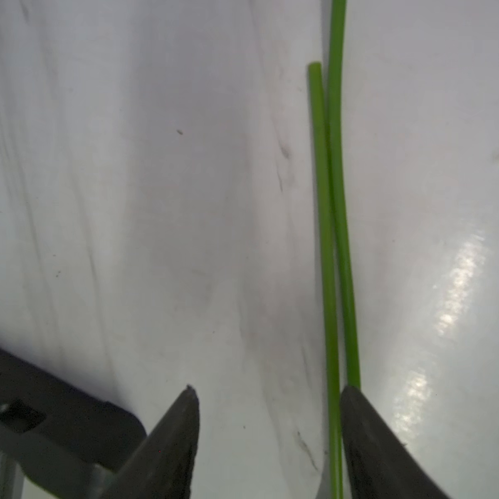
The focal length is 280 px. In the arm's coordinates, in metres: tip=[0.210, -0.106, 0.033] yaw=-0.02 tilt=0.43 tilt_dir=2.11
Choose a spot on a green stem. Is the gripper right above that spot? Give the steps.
Green stem: at (314, 68)
Going straight down, the gripper lands at: (283, 363)
Error right in the image ≈ 0.011 m
Error up in the image ≈ 0.109 m
Image right, in the arm's axes = (cos(yaw), sin(yaw)) = (cos(-0.02), sin(-0.02)) = (1.000, -0.020)
Image up, in the arm's axes = (-sin(yaw), cos(yaw)) = (0.020, 1.000)
Move = error right × image right + error up × image up = 0.011 × (1.000, -0.020) + 0.109 × (0.020, 1.000) = (0.013, 0.109) m
New position = tip + move = (0.210, -0.106) + (0.013, 0.109) = (0.223, 0.003) m
Distance to move = √(0.013² + 0.109²) = 0.110 m
Lined up (within 0.02 m)? 0.110 ≥ 0.02, so no
